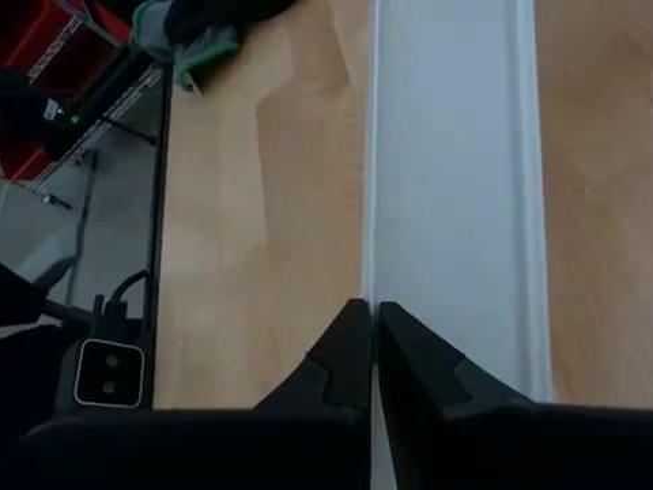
- How far does the spot at (378, 283) lie from the point of view of this shot?
- 11.4 cm
- Depth estimate for the spot at (380, 94), please.
- 12.8 cm
- What depth does the camera see the spot at (588, 72) at?
- 19.9 cm
- Say the depth of the spot at (638, 172).
- 17.0 cm
- What's the 3D distance the spot at (378, 283) to the spot at (320, 115)?
- 22.4 cm
- Estimate how far from the lens the spot at (320, 115) is.
- 31.3 cm
- Estimate depth: the spot at (276, 242).
- 28.9 cm
- How much distance lies between the spot at (384, 192) and the spot at (380, 94), point to point?
- 3.0 cm
